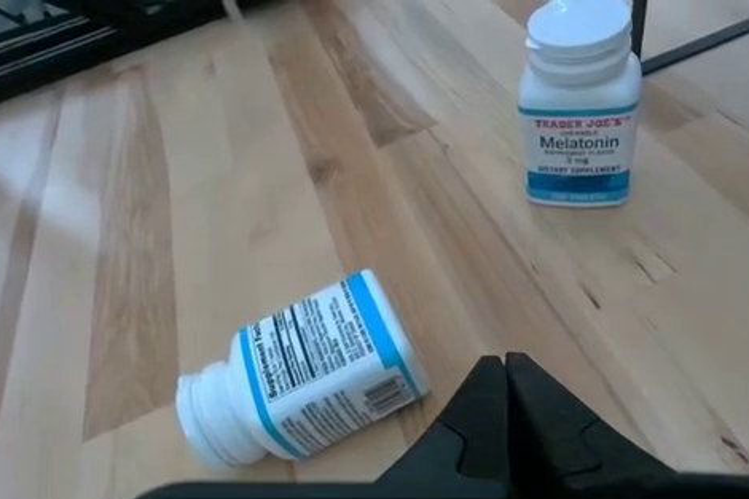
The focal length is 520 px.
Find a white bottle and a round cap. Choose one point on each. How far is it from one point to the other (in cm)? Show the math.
White bottle: pixel (580, 74), depth ≈ 19.4 cm
Round cap: pixel (577, 29), depth ≈ 19.1 cm
Difference across the image ≈ 1.6 cm
Depth difference = 19.4 − 19.1 = 0.3 cm
Total distance = √(difference across the image² + depth difference²) = √(1.6² + 0.3²) = 1.6 cm
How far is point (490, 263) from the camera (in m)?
0.241
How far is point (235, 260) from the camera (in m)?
0.277
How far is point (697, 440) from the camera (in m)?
0.176
